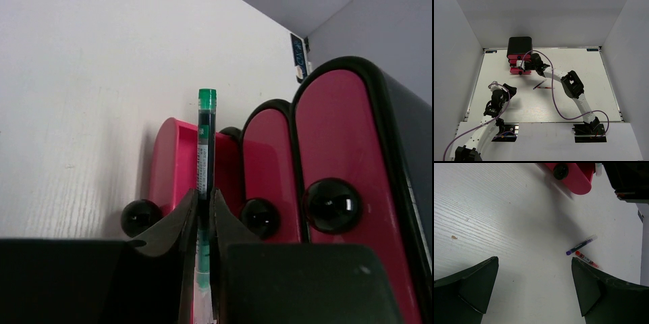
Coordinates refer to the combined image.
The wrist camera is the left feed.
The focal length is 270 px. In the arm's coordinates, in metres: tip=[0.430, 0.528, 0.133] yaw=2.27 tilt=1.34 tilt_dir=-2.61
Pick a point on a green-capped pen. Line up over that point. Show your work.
Green-capped pen: at (207, 144)
Where the gripper would land: (205, 195)
Error right in the image ≈ -0.011 m
Error up in the image ≈ 0.021 m
Image right, in the arm's axes = (cos(yaw), sin(yaw)) = (cos(2.27), sin(2.27)) = (-0.644, 0.765)
Image up, in the arm's axes = (-sin(yaw), cos(yaw)) = (-0.765, -0.644)
Move = error right × image right + error up × image up = -0.011 × (-0.644, 0.765) + 0.021 × (-0.765, -0.644) = (-0.009, -0.022) m
Goal = tip + move = (0.430, 0.528) + (-0.009, -0.022) = (0.421, 0.506) m
Length of the move = √((-0.009)² + (-0.022)²) = 0.024 m
Lined up before the move (within 0.02 m)? 0.024 ≥ 0.02, so no
